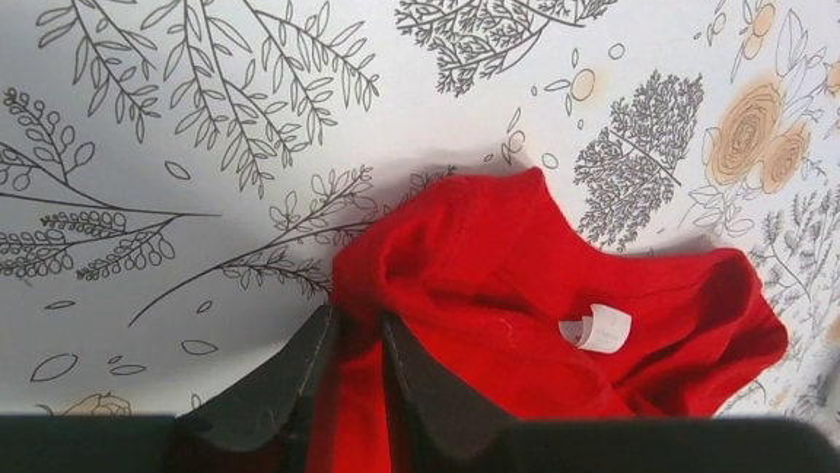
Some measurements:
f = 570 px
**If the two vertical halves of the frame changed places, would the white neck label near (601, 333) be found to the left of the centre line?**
Yes

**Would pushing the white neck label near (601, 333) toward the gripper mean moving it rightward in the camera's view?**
No

